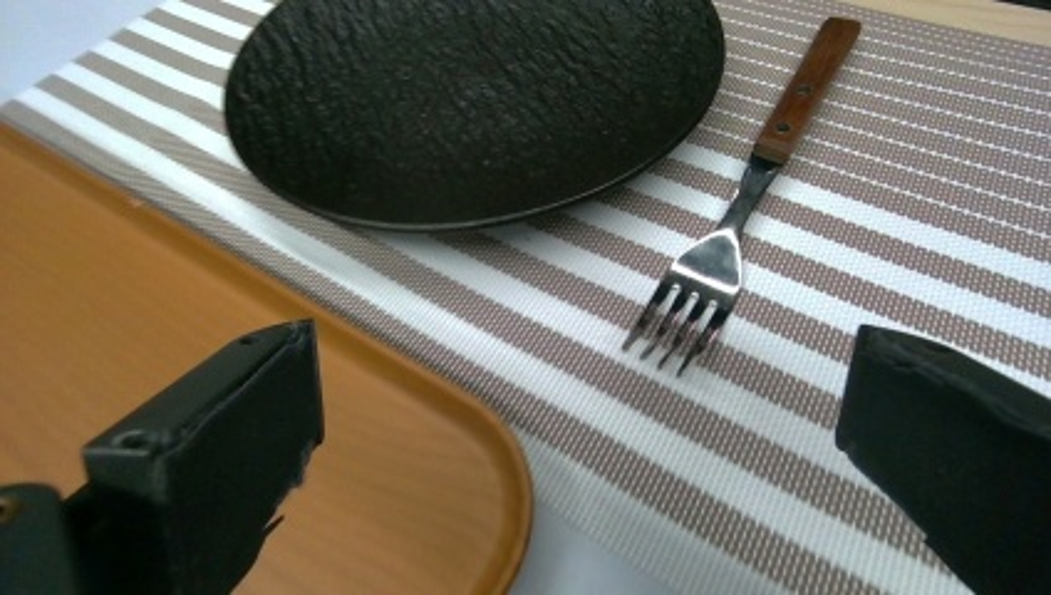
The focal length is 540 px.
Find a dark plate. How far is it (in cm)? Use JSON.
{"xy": [432, 115], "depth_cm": 22.9}
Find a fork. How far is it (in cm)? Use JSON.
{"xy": [697, 283], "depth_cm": 18.1}
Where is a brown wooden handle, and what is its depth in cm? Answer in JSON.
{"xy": [841, 30], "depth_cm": 23.2}
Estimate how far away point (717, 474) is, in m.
0.149
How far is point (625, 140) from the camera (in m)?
0.198
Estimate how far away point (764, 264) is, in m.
0.184
